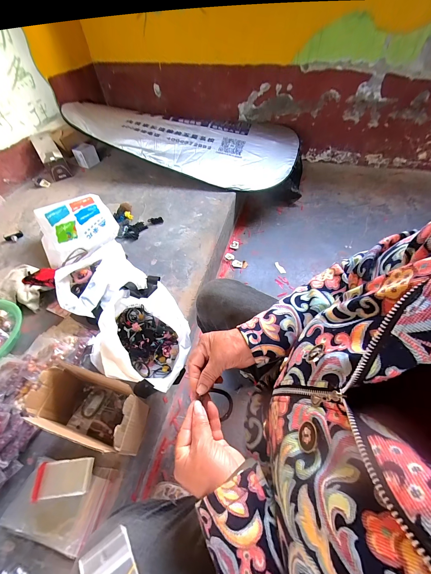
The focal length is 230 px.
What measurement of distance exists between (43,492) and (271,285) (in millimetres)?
982

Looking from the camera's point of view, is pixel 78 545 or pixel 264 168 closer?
pixel 78 545

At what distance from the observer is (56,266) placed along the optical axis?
0.902 m

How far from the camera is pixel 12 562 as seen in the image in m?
0.449

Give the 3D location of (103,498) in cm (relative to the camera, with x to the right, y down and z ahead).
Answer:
(-24.2, 46.1, 50.5)

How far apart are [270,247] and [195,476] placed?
1121 mm

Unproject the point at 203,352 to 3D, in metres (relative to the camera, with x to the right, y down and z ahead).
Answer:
(-0.017, 0.097, 0.341)

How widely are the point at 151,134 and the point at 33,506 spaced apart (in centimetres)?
169.2

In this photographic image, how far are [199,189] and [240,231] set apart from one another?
0.318 m

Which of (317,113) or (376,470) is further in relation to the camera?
(317,113)

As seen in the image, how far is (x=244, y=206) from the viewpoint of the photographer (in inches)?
58.87

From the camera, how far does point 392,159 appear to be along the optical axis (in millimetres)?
1629

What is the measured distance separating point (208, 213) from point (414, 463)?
43.27 inches

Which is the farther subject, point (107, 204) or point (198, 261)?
point (107, 204)

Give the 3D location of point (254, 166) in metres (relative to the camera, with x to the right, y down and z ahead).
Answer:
(0.229, -0.705, 1.356)

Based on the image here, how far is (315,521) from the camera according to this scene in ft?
0.552

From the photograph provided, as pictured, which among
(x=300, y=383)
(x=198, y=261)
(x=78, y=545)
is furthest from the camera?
(x=198, y=261)

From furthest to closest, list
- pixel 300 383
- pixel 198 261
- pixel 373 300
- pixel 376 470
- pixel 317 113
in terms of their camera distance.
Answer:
pixel 317 113 → pixel 198 261 → pixel 300 383 → pixel 373 300 → pixel 376 470

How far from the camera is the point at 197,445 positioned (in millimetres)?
268

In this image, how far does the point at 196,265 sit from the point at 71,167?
1.194 meters

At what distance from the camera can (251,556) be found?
20.2 cm

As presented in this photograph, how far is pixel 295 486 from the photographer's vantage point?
192mm

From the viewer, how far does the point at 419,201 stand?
145.6 cm
